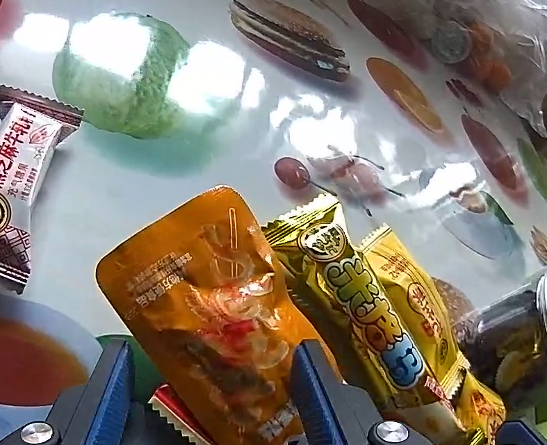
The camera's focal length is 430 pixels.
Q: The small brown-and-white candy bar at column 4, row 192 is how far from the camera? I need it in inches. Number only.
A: 4.2
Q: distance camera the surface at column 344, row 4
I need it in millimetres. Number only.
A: 364
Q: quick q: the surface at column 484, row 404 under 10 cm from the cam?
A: No.
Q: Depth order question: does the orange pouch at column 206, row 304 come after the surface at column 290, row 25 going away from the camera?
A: No.
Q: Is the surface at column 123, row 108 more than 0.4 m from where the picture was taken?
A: No.
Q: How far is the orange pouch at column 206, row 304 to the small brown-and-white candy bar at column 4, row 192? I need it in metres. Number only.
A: 0.069
